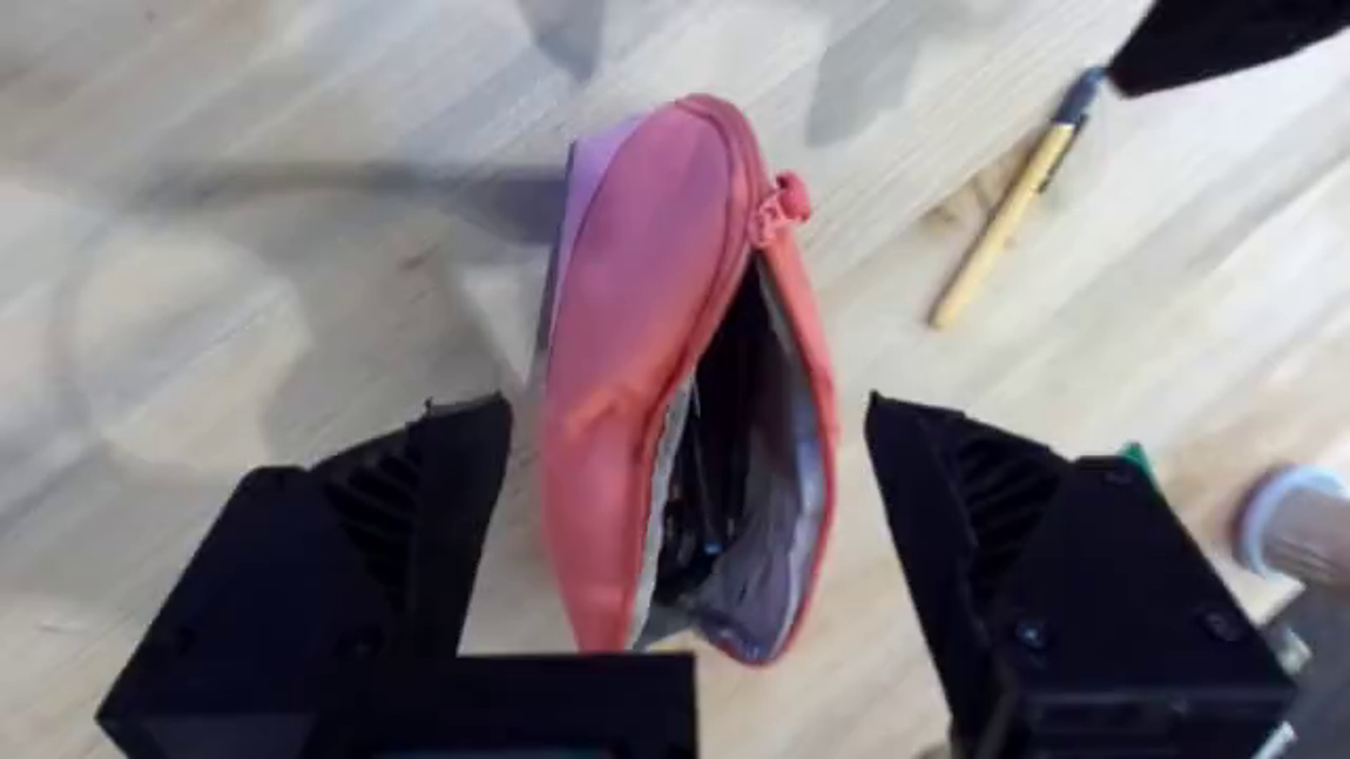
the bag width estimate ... 10.9 cm
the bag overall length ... 22.2 cm
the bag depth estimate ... 34.9 cm
